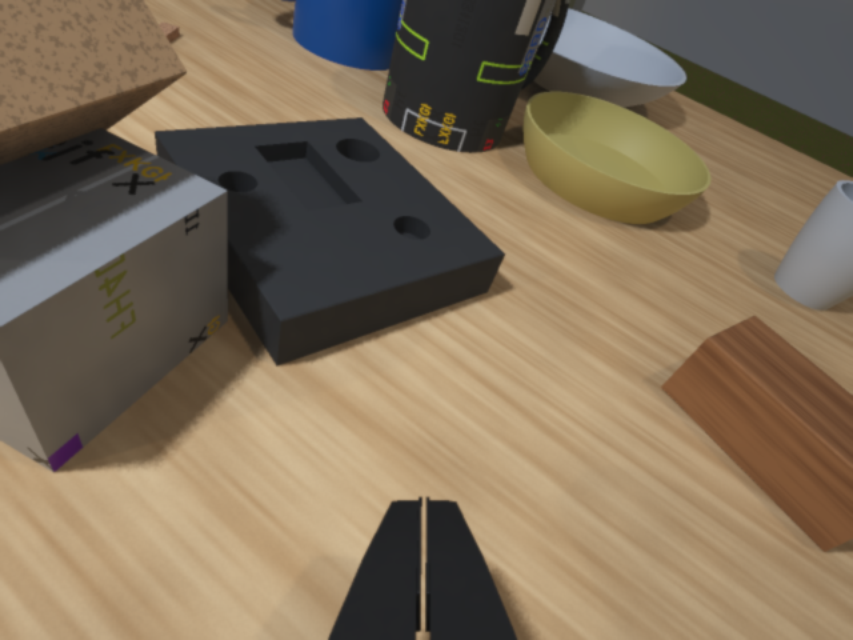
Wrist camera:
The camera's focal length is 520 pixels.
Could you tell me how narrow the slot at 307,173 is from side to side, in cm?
2.6 cm
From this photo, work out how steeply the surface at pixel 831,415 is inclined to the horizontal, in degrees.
0 deg
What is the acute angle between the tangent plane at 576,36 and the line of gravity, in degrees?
43 deg
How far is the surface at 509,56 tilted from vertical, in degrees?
1 deg
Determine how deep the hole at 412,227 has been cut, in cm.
0.9 cm
